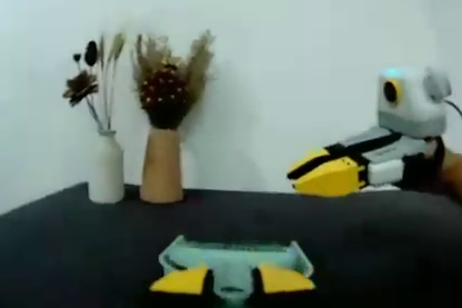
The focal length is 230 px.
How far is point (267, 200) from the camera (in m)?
0.514
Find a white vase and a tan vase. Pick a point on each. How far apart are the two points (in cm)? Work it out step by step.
White vase: at (106, 184), depth ~ 39.3 cm
Tan vase: at (160, 187), depth ~ 42.1 cm
Difference across the image ~ 10.4 cm
Depth difference = 42.1 - 39.3 = 2.8 cm
Distance = sqrt(difference across the image**2 + depth difference**2) = sqrt(10.4**2 + 2.8**2) = 10.8 cm
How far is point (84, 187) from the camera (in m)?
0.475
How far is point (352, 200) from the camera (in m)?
0.521
